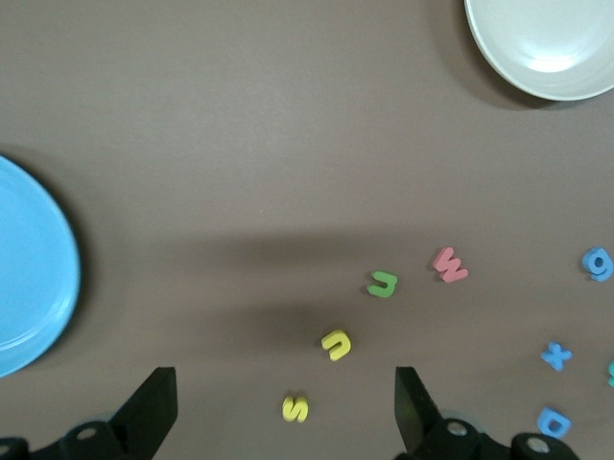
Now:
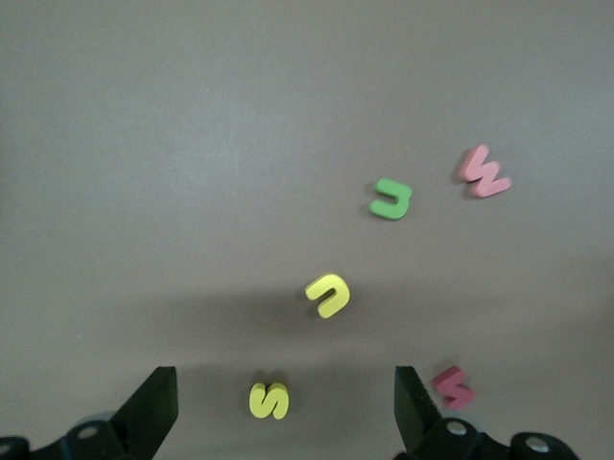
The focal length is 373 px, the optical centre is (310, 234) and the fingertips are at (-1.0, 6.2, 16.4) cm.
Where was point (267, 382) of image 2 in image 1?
[294, 397]
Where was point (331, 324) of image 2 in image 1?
[338, 363]
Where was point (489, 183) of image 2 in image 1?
[453, 272]
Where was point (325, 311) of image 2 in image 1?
[334, 356]
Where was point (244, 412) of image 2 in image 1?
[279, 416]
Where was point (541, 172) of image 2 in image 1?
[491, 264]
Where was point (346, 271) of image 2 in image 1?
[350, 329]
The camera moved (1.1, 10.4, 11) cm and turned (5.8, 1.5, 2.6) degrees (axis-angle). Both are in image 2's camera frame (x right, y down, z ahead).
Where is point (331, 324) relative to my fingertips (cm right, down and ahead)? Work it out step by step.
Same point in image 1: (338, 363)
Lens distortion: small
With the camera's turn undone = (338, 363) rotated by (-5.8, -1.5, -2.6) degrees = (336, 405)
Parallax in y = 405 - 324 = 81 px
Pixels from centre = 405 - 234 = 171 px
Depth = (focal length × move down - pixels from centre × move ahead) / parallax = (373 × 10.4 - 171 × 11) / 81 = (3879.2 - 1881) / 81 = 1998.2 / 81 = 24.7 cm
Right of the camera = (x - centre x) × depth / focal length = (331 - 310) × 24.7 / 373 = 1.4 cm
Down from the camera = (y - centre y) × depth / focal length = (324 - 234) × 24.7 / 373 = 6.0 cm
Offset = (right, down, depth) - fingertips = (1.4, 6.0, 24.7) - (-1.0, 6.2, 16.4) = (2.4, -0.2, 8.3) cm
Is that point where the fingertips would close? no
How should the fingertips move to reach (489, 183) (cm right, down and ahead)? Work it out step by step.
Same point in image 1: (453, 272)
Lens distortion: small
With the camera's turn undone = (453, 272) rotated by (-5.8, -1.5, -2.6) degrees = (446, 304)
Parallax in y = 304 - 183 = 121 px
Pixels from centre = 304 - 234 = 70 px
Depth = (focal length × move down - pixels from centre × move ahead) / parallax = (373 × 10.4 - 70 × 11) / 121 = (3879.2 - 770) / 121 = 3109.2 / 121 = 25.7 cm
Right of the camera ≈ 12.5 cm
Down from the camera ≈ -3.5 cm
Offset = (right, down, depth) - fingertips = (12.5, -3.5, 25.7) - (-1.0, 6.2, 16.4) = (13.5, -9.7, 9.3) cm
Is that point where the fingertips would close? no
